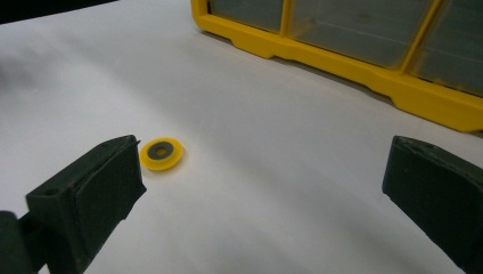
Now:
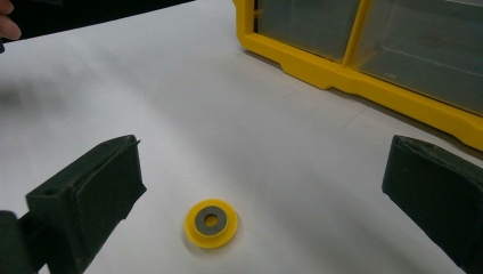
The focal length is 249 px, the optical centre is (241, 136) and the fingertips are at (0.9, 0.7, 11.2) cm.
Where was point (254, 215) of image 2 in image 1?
[198, 148]
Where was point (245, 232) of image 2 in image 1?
[189, 160]
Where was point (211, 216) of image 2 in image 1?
[162, 148]
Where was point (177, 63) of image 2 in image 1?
[138, 43]
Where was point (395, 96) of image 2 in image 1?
[322, 57]
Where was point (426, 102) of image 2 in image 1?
[344, 59]
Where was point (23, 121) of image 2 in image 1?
out of view
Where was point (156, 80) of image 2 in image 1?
[118, 57]
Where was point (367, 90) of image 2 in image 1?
[301, 55]
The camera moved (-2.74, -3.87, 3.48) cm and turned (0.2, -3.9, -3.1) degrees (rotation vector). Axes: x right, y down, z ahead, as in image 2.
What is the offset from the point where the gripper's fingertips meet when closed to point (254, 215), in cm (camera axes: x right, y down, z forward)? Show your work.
Match in image 1: (198, 148)
Lens distortion: small
With the camera's turn undone = (198, 148) rotated by (-0.2, 3.9, 3.1) degrees = (215, 147)
Parallax in y = 147 - 215 = -68 px
Pixels from centre = 147 - 136 = 11 px
Depth = (focal length × move down - pixels from centre × move ahead) / parallax = (249 × (-3.87) - 11 × 3.48) / (-68) = (-963.63 - 38.28) / (-68) = -1001.91 / (-68) = 14.7 cm
Right of the camera = (x - centre x) × depth / focal length = (254 - 241) × 14.7 / 249 = 0.8 cm
Down from the camera = (y - centre y) × depth / focal length = (215 - 136) × 14.7 / 249 = 4.7 cm
From the fingertips = (right, down, depth) - fingertips = (0.8, 4.7, 14.7) - (0.9, 0.7, 11.2) = (-0.1, 4.0, 3.5) cm
Between the fingers? no
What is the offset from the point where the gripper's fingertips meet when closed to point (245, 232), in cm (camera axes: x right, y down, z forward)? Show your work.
Match in image 1: (189, 160)
Lens distortion: small
With the camera's turn undone = (189, 160) rotated by (-0.2, 3.9, 3.1) degrees = (205, 158)
Parallax in y = 158 - 232 = -74 px
Pixels from centre = 158 - 136 = 22 px
Depth = (focal length × move down - pixels from centre × move ahead) / parallax = (249 × (-3.87) - 22 × 3.48) / (-74) = (-963.63 - 76.56) / (-74) = -1040.19 / (-74) = 14.1 cm
Right of the camera = (x - centre x) × depth / focal length = (245 - 241) × 14.1 / 249 = 0.2 cm
Down from the camera = (y - centre y) × depth / focal length = (232 - 136) × 14.1 / 249 = 5.4 cm
From the fingertips = (right, down, depth) - fingertips = (0.2, 5.4, 14.1) - (0.9, 0.7, 11.2) = (-0.7, 4.7, 2.9) cm
Between the fingers? no
